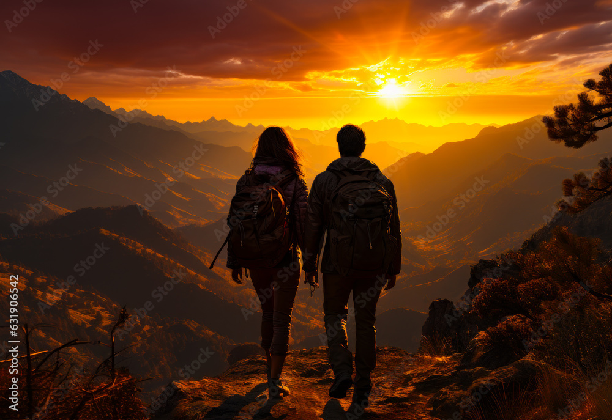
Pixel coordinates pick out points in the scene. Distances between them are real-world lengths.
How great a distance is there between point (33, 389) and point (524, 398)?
4.56 metres

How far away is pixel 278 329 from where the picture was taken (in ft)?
14.9

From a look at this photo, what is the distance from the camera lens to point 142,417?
12.4 ft

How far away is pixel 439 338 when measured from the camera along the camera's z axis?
9633 millimetres

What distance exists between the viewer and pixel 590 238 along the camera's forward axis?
5.22 metres

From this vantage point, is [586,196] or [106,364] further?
[586,196]

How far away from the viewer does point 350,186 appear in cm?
416

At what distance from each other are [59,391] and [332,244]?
2.78 meters

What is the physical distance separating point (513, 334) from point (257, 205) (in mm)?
4478

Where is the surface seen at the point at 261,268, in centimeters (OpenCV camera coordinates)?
(-54, 70, 443)

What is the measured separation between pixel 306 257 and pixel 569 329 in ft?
11.4

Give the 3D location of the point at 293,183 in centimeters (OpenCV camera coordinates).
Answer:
(-16, -33, 472)

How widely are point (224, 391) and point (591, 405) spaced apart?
4.37m

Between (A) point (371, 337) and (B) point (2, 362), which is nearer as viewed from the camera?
(B) point (2, 362)

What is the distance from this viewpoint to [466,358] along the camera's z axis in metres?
6.16

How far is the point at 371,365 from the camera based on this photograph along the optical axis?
170 inches

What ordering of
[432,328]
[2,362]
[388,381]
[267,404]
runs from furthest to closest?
1. [432,328]
2. [388,381]
3. [267,404]
4. [2,362]

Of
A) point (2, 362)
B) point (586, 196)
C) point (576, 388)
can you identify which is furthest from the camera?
point (586, 196)

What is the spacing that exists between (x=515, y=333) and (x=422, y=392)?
67.7 inches

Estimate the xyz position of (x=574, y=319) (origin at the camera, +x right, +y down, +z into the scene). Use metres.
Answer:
(3.42, 1.40, 4.74)

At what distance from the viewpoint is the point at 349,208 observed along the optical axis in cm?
405

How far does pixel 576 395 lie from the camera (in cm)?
368

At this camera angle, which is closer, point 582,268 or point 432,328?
point 582,268
